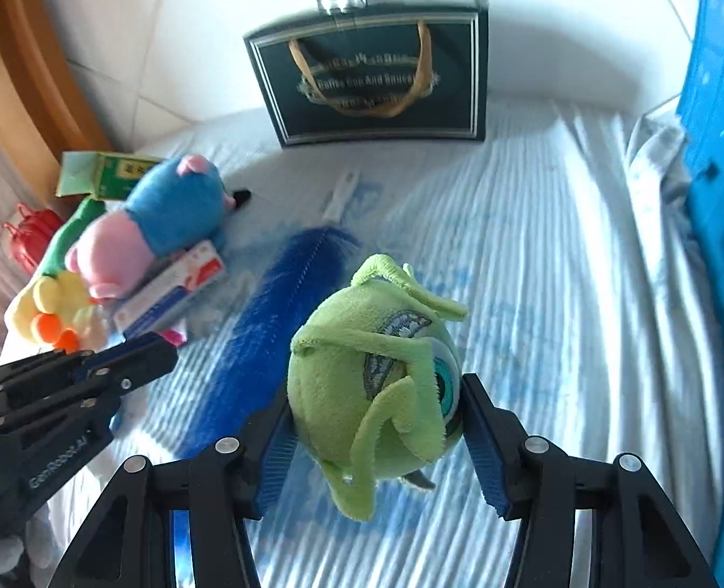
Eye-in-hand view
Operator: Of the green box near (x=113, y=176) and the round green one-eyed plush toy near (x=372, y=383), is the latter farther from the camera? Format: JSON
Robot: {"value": false}
